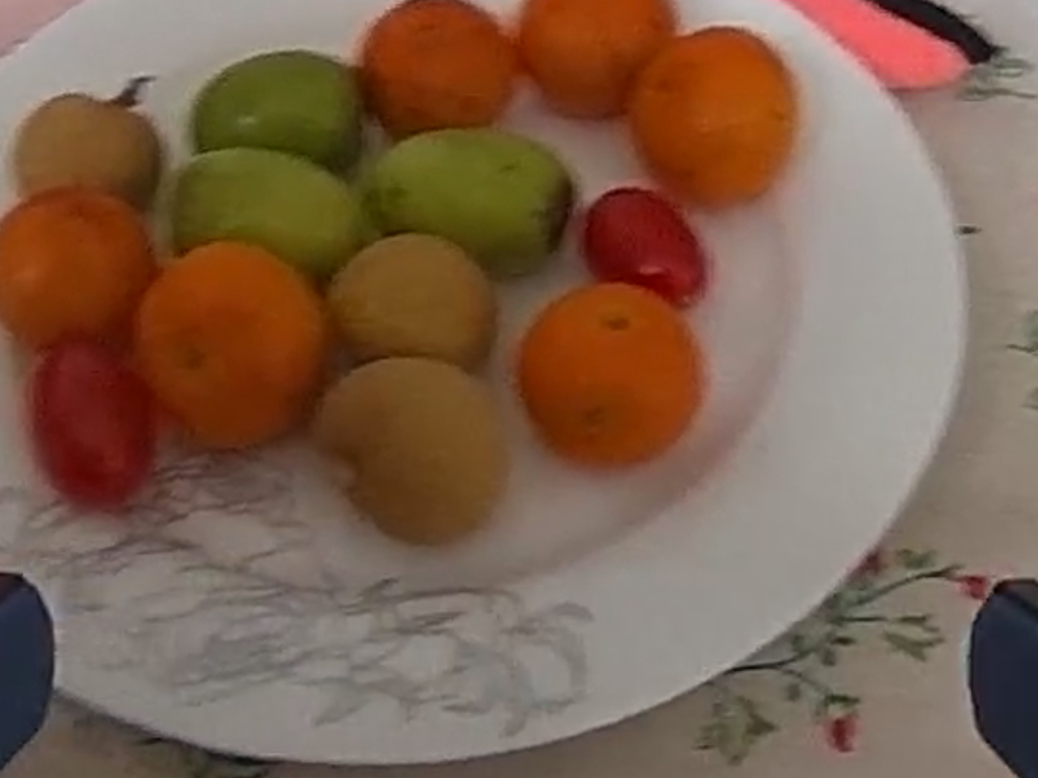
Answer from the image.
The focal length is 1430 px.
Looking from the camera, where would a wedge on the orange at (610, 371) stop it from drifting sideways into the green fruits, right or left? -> left
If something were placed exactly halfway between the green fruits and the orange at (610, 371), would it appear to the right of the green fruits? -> yes
